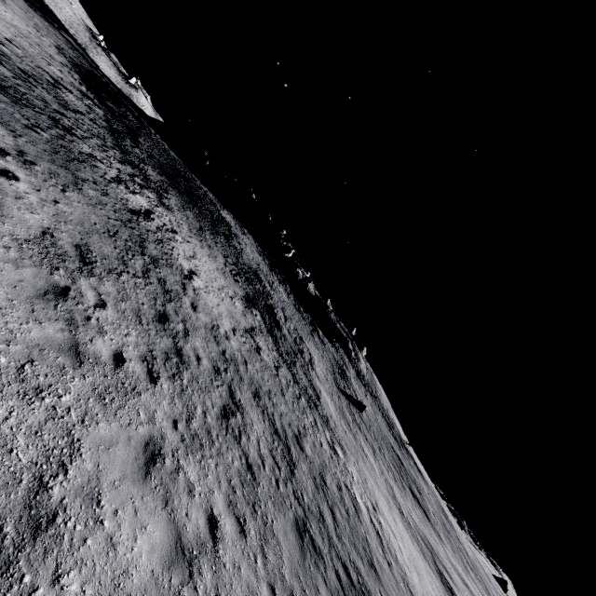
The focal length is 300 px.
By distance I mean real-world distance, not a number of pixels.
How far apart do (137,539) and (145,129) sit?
48.4 meters

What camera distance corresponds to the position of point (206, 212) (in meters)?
36.6

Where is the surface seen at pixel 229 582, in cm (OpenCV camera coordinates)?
(-125, 519, 544)

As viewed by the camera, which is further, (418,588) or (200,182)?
(200,182)

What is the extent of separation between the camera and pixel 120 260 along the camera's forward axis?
10797 mm

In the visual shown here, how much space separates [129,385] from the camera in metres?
6.73

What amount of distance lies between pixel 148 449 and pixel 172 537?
1608 millimetres

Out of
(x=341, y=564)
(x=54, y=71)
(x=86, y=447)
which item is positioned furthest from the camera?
(x=54, y=71)

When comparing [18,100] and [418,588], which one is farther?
[418,588]

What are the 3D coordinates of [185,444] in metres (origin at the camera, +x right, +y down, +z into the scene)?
(-2.66, 3.47, 7.05)

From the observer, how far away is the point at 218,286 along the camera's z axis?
2170 centimetres

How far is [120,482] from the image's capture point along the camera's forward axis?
486cm

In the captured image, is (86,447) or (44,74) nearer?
(86,447)

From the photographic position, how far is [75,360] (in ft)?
19.0

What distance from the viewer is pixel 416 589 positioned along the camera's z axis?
614 inches

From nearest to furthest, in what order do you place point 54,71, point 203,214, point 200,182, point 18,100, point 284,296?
point 18,100 < point 54,71 < point 203,214 < point 284,296 < point 200,182

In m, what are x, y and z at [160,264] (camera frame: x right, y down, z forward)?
(-6.66, -1.65, 14.45)

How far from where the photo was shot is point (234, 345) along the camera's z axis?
16.1m

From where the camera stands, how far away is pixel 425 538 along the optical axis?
27859mm

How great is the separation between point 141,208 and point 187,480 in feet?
53.1

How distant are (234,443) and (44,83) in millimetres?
24132

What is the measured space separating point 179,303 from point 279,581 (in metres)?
10.2

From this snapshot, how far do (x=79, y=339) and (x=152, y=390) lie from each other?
2028 mm
